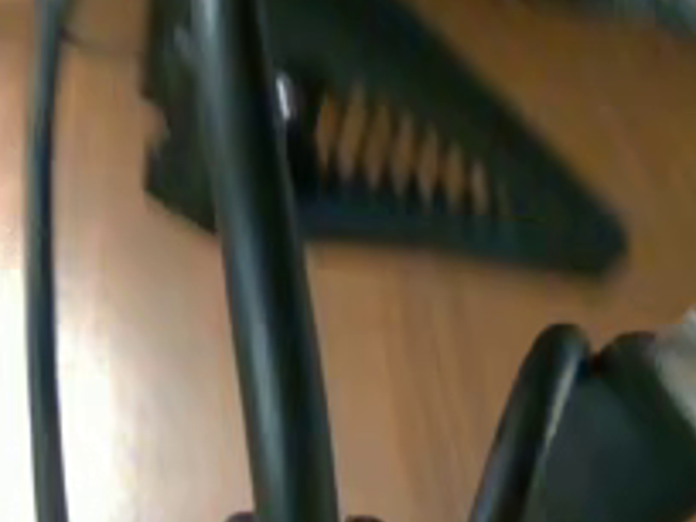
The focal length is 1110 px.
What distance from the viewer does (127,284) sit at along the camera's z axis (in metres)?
0.653

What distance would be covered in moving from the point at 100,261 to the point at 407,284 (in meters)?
0.194

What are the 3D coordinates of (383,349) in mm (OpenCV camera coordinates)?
(18, 45, 580)

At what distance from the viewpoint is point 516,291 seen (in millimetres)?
587

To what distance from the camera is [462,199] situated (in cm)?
18.8

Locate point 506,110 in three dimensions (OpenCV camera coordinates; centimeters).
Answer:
(2.6, -2.5, 17.9)

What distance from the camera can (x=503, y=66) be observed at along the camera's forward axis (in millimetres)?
726

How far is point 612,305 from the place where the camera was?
57.1cm

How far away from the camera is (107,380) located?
0.604 meters

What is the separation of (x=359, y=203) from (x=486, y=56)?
1.846 feet

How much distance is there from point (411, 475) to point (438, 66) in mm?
372

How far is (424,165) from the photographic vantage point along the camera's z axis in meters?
0.189

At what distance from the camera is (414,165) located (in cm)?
19.0

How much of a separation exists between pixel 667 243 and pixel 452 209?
42.7 centimetres

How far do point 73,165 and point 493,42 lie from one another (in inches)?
11.67

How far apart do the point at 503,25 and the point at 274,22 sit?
0.609 meters

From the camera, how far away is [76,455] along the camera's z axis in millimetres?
573

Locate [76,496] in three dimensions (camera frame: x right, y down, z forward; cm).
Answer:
(-13.5, 11.6, 55.6)
